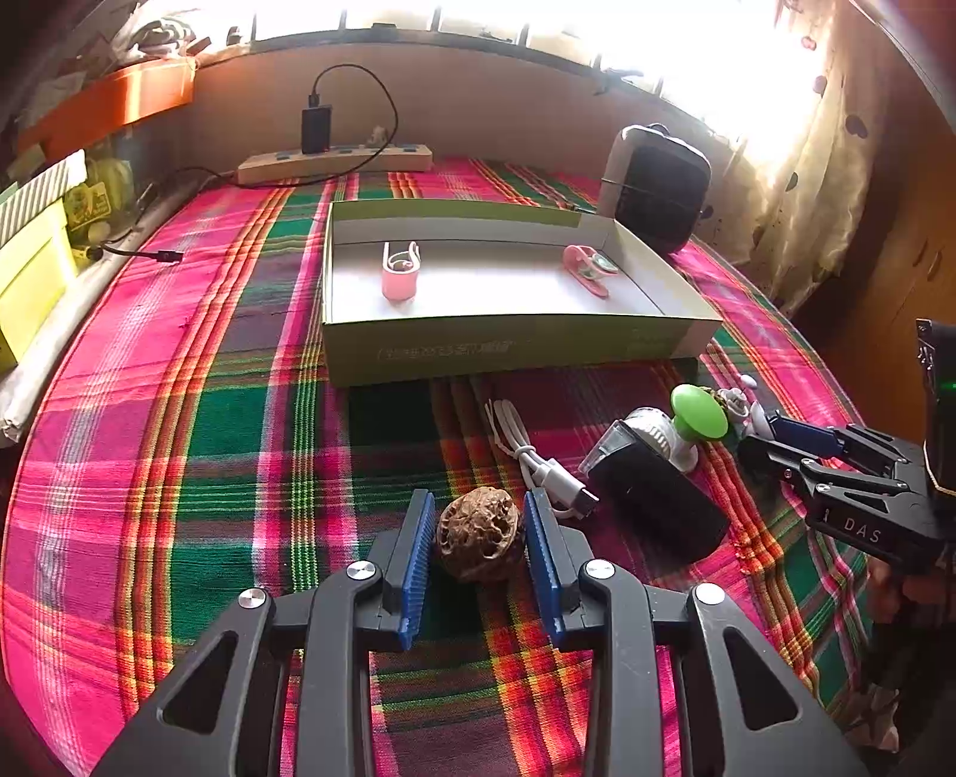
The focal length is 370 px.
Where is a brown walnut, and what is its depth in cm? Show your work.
Pixel: (478, 535)
Endpoints: (435, 534), (522, 534)
Size in the image = 522 - 435 = 87 px
True size ≈ 2.6 cm
Depth = focal length * true size / size in the image = 370 * 2.6 / 87 = 11.1 cm
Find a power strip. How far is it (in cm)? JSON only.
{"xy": [335, 164], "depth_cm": 36.3}
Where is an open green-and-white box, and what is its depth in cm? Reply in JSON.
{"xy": [508, 350], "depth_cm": 17.1}
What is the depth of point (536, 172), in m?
0.516
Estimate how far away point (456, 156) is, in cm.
49.8
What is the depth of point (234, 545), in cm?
10.5
